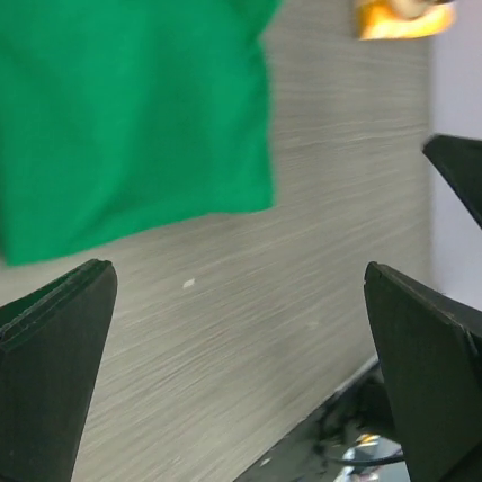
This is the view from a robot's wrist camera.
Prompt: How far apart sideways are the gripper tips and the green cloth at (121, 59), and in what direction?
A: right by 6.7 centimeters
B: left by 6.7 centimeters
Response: B

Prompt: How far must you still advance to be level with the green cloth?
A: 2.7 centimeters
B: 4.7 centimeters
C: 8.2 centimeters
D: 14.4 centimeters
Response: D

